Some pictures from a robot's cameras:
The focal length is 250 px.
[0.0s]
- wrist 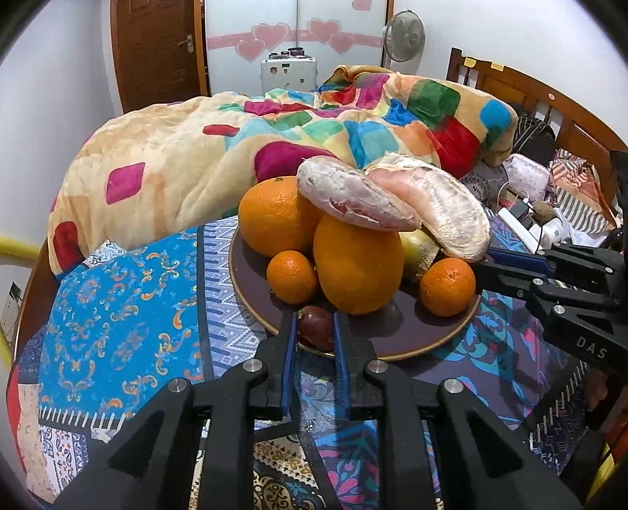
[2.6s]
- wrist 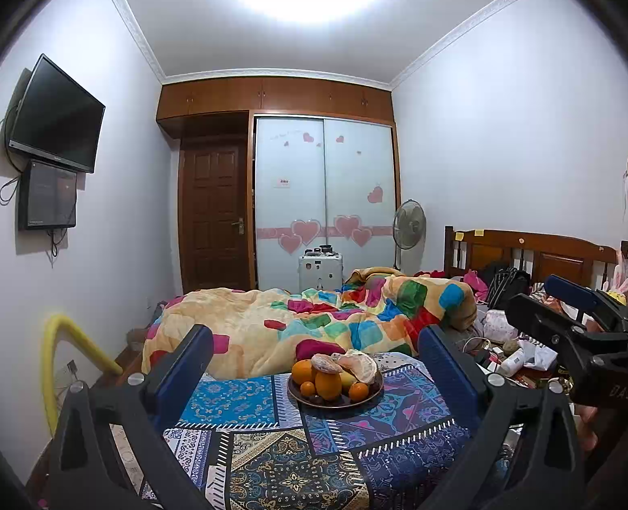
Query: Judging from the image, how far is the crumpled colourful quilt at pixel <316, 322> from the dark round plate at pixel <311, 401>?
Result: Roughly 537mm
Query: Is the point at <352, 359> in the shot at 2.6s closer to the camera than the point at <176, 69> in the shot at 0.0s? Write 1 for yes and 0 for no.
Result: 1
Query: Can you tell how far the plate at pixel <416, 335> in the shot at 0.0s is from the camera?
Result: Roughly 131mm
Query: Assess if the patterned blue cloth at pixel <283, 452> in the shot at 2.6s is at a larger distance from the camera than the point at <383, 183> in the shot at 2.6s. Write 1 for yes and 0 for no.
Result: 0
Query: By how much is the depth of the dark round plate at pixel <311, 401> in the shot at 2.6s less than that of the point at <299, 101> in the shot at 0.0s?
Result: 388mm
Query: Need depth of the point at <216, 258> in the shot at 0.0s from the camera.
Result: Roughly 198mm
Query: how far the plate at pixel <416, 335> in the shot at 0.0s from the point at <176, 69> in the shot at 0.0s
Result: Roughly 2635mm
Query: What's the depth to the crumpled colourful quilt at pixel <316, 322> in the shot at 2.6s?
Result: Roughly 937mm
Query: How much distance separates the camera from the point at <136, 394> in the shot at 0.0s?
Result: Roughly 113mm
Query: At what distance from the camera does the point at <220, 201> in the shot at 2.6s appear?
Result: Roughly 2715mm
